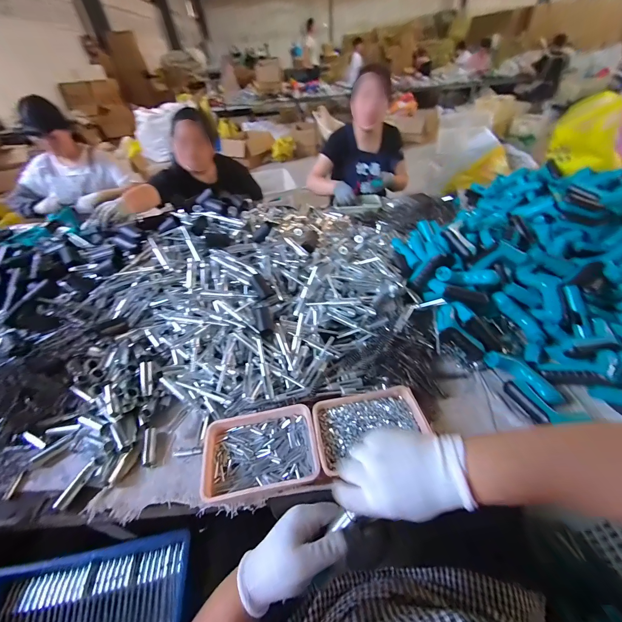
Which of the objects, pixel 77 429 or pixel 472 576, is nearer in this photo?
pixel 472 576

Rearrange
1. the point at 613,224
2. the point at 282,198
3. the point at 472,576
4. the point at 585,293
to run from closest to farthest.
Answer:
the point at 472,576 < the point at 585,293 < the point at 613,224 < the point at 282,198

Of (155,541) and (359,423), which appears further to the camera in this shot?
(155,541)

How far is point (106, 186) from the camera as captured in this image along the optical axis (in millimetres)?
1552

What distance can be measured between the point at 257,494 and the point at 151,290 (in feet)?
1.732

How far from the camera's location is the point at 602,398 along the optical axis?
55.5 centimetres

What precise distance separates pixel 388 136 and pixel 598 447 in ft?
5.383

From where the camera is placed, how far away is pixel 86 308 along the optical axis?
0.675 m

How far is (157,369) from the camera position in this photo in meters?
0.631

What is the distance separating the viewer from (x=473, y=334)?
637 mm

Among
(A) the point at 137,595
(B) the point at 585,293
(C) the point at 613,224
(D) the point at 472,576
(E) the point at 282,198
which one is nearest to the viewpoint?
(D) the point at 472,576

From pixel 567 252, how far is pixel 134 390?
1.133 metres

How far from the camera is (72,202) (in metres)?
1.398

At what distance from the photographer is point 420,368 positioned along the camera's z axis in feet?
2.049

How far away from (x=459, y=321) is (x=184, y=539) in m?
0.768

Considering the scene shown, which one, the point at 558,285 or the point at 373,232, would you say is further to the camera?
the point at 373,232

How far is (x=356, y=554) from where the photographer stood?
84.0 centimetres

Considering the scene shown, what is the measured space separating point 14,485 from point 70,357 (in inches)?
9.60

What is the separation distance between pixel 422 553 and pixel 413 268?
2.612 feet

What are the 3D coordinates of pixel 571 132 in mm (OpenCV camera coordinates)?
(928, -638, 1014)

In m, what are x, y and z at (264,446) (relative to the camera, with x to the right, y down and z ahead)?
(-0.088, 0.256, 0.536)

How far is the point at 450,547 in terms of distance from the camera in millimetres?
779

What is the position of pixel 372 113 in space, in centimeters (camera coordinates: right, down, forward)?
(29.2, -94.2, 135.9)
